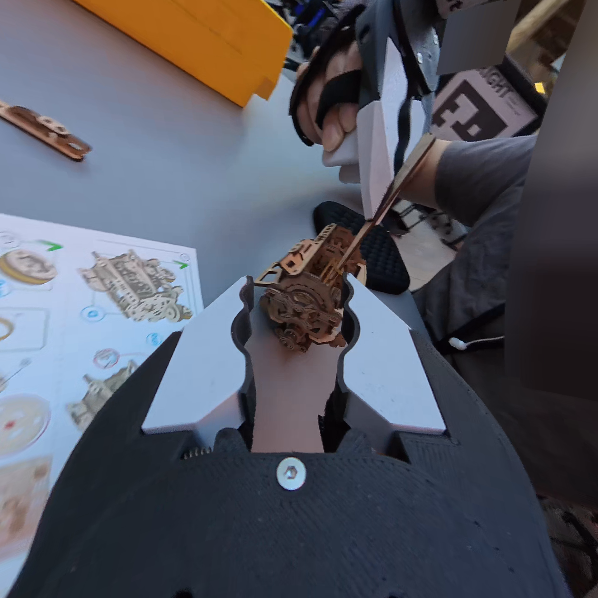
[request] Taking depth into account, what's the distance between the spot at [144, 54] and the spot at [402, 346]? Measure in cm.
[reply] 37.7 cm or so.
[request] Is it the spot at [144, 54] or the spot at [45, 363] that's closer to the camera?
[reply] The spot at [45, 363] is closer to the camera.
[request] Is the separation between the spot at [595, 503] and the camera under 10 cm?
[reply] no
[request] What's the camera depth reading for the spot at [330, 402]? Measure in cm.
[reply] The camera is 20.9 cm from the spot at [330, 402].
